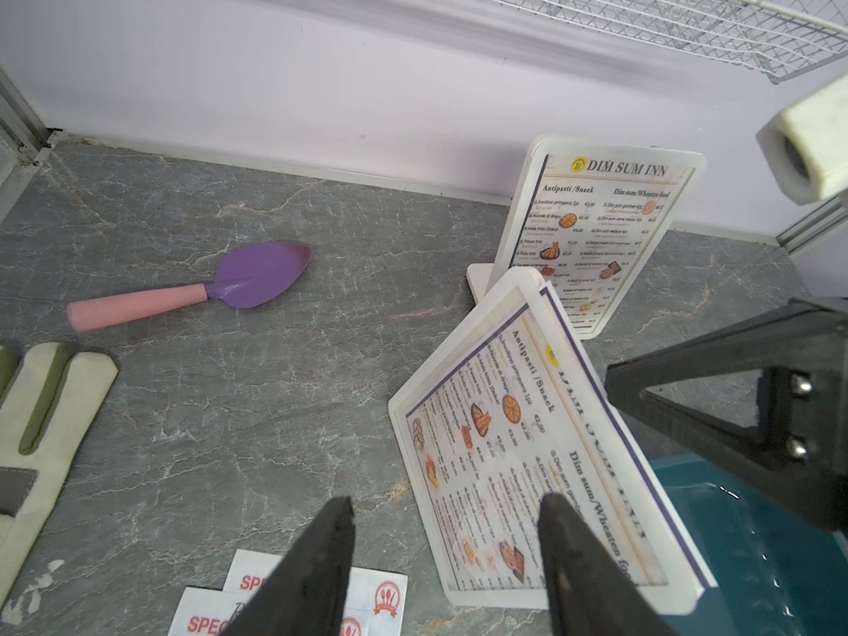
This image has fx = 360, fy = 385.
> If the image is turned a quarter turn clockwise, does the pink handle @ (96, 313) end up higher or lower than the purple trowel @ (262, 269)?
higher
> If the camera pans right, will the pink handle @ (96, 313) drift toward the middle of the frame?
no
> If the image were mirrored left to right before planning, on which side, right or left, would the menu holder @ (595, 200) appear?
left
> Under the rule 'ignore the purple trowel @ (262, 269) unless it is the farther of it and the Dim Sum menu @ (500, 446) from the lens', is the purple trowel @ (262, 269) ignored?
no
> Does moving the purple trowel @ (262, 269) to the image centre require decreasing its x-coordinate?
no
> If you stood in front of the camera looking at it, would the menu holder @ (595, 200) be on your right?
no
